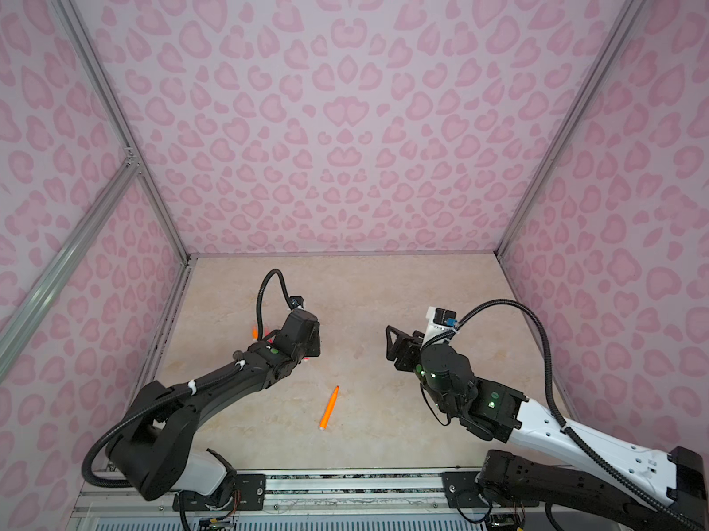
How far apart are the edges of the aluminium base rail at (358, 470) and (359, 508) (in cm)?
7.5
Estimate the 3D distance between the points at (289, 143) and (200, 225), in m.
0.446
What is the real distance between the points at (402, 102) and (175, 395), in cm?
85.9
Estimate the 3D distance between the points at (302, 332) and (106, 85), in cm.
76.3
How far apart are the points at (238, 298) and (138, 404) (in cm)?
67.3
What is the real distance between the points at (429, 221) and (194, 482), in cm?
100.6
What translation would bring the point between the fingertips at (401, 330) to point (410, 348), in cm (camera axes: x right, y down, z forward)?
-0.6, 2.0, -10.8
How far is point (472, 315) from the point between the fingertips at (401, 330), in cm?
17.4
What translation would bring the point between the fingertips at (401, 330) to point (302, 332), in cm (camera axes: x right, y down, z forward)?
-21.5, -0.5, -5.7
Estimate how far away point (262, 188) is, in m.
1.062
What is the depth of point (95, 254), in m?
0.825
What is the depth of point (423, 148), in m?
0.962
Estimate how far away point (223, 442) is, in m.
0.825
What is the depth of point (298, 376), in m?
0.931
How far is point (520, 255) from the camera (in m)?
1.158
